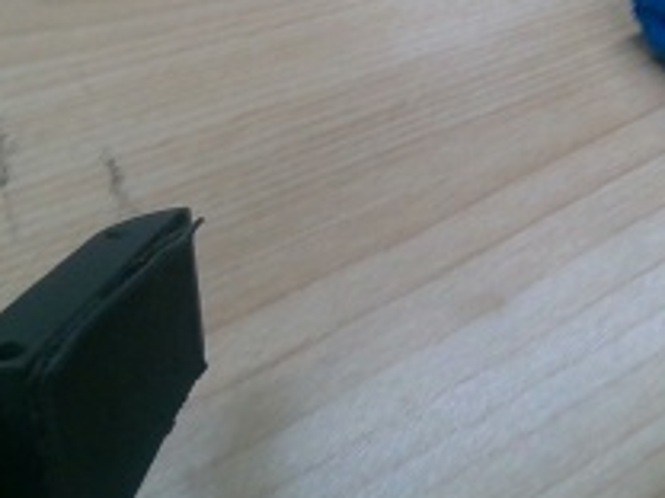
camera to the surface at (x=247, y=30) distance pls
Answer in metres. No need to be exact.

0.17

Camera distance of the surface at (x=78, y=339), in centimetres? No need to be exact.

7

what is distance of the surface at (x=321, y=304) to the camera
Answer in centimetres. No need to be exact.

13

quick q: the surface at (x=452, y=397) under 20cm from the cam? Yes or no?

Yes

